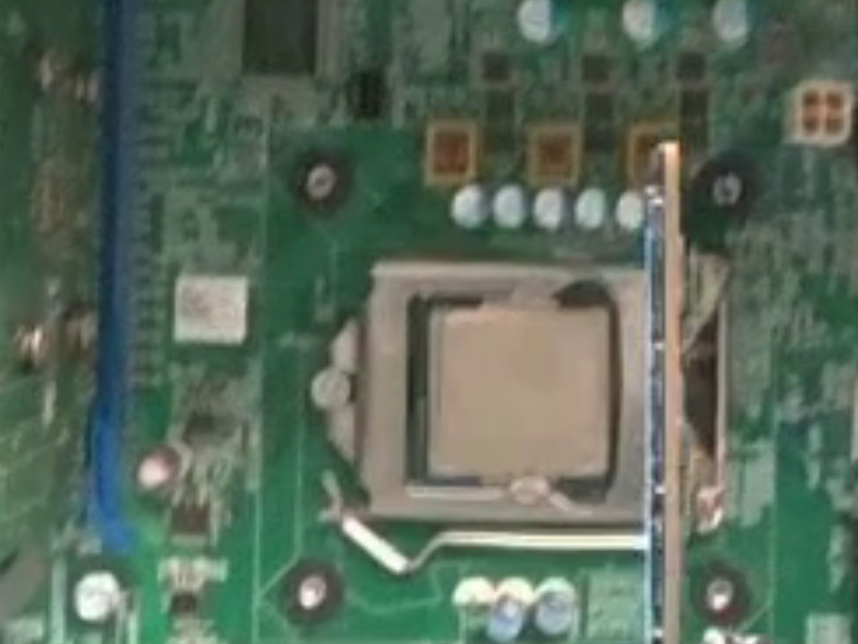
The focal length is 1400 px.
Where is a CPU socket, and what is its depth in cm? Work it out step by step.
Pixel: (495, 411)
Endpoints: (488, 267), (488, 523)
Apparent size = 523 - 267 = 256 px
True size ~ 4.6 cm
Distance from the camera = focal length * true size / apparent size = 1400 * 4.6 / 256 = 25.2 cm
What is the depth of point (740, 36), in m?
0.258
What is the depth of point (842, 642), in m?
0.259
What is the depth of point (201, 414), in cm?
25.3
